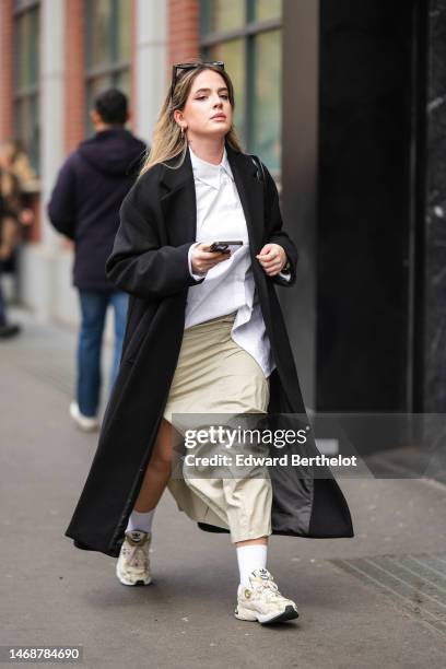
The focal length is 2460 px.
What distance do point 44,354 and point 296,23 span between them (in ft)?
29.9

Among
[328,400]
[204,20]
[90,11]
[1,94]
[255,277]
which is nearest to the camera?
[255,277]

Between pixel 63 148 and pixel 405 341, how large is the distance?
14331mm

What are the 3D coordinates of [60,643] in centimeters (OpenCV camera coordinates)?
(-54, 102, 815)

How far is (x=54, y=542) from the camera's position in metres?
10.6

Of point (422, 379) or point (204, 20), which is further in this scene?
point (204, 20)

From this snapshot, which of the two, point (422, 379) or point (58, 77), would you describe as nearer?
point (422, 379)

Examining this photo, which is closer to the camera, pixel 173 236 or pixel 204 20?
pixel 173 236

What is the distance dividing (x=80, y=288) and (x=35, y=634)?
6.72m

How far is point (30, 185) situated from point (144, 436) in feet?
68.6

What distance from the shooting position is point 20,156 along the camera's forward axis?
2871 cm

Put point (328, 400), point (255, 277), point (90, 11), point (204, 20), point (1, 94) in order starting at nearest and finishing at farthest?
point (255, 277), point (328, 400), point (204, 20), point (90, 11), point (1, 94)

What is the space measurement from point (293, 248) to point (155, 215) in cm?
55

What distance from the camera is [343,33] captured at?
13.1m

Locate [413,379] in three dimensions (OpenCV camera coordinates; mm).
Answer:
(1065, 253, 13738)

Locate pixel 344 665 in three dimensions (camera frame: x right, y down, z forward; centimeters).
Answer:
(39, 105, 783)

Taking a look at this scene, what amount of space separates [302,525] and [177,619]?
0.56 m

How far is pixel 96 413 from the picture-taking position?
15.4m

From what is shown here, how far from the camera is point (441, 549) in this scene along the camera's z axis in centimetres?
1052

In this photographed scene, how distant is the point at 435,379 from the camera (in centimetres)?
1339

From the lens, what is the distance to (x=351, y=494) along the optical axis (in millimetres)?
12438

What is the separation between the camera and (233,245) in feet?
27.4

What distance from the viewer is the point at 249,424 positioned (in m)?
8.59
